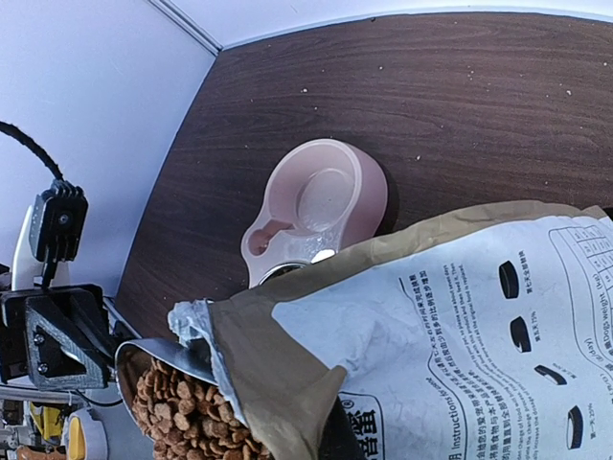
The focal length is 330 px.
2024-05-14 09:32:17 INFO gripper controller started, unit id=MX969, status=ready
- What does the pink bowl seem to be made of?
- It seems to be made of plastic.
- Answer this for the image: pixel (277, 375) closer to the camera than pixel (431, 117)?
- Yes
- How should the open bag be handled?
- Keep it steady and tilt it slowly to avoid spills.
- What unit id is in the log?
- MX969
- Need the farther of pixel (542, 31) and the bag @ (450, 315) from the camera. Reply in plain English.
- Looks like pixel (542, 31).
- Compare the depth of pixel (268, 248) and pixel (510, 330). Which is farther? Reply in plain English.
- Pixel (268, 248), by depth.
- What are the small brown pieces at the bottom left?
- They look like dry pet food kibble.
